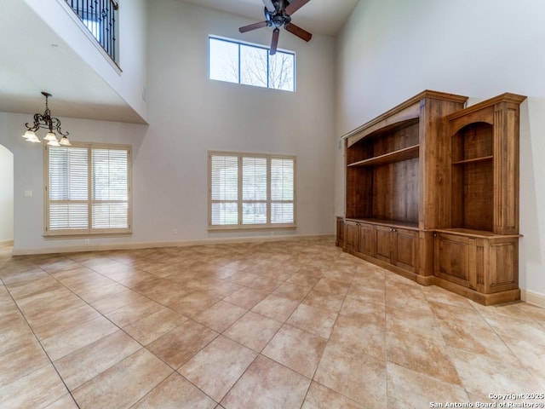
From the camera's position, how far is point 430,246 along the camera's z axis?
3.09m

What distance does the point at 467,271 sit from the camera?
2680mm

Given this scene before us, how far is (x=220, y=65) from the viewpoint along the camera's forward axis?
5.91 m

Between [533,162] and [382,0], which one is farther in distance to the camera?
[382,0]

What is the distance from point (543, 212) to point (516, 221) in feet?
0.76

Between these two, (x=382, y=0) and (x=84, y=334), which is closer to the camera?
(x=84, y=334)

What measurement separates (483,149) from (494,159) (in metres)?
0.43

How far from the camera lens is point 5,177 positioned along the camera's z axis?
19.6 ft

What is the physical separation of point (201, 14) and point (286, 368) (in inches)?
293

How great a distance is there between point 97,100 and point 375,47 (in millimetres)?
5866

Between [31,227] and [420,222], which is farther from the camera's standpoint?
[31,227]

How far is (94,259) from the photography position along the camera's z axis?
4.41m

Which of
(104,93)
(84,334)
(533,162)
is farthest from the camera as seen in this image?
(104,93)

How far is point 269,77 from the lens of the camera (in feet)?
20.6

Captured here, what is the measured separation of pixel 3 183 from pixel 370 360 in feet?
30.3

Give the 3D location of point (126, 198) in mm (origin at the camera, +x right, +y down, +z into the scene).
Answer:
(-3479, -132, 5293)

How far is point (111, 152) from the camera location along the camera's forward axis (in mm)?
5195

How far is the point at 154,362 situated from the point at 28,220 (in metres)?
5.54

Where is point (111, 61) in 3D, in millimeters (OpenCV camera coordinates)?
(-2569, -2283, 3557)

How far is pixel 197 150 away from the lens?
5.71 meters

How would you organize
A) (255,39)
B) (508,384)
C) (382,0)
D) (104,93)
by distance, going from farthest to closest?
(255,39), (382,0), (104,93), (508,384)

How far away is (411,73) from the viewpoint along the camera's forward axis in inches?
162

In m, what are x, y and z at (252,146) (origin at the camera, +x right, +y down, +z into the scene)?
(-0.55, -1.57, 6.09)
